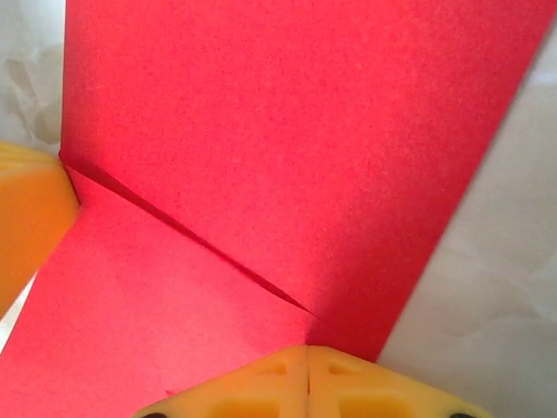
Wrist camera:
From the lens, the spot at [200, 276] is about 10.2 centimetres away.
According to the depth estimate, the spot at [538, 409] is 6.8 centimetres from the camera.
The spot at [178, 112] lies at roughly 9.2 centimetres from the camera.
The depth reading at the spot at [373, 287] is 7.9 centimetres.
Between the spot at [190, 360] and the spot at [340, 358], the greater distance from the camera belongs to the spot at [190, 360].
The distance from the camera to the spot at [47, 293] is 14.5 centimetres.
